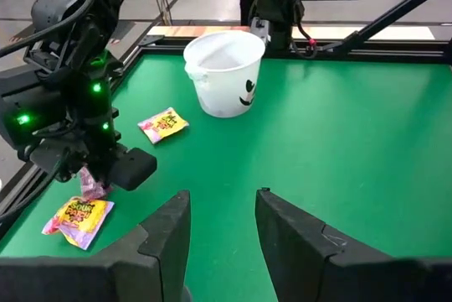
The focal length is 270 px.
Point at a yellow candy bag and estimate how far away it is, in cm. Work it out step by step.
Location: (160, 126)
Endpoints: (144, 134), (179, 116)
Apparent size = sqrt((179 - 144)^2 + (134 - 116)^2) = 39 px
Physical size: about 7.7 cm
Distance = focal length * physical size / apparent size = 270 * 7.7 / 39 = 53.3 cm
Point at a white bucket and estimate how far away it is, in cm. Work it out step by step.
Location: (223, 54)
Endpoints: (209, 113), (229, 31)
Apparent size = sqrt((229 - 209)^2 + (113 - 31)^2) = 84 px
Physical size: about 16.9 cm
Distance = focal length * physical size / apparent size = 270 * 16.9 / 84 = 54.3 cm
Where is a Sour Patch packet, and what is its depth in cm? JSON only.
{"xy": [78, 218], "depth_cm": 40.6}
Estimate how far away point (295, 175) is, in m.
0.426
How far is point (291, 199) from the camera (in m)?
0.400
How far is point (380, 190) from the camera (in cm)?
39.1
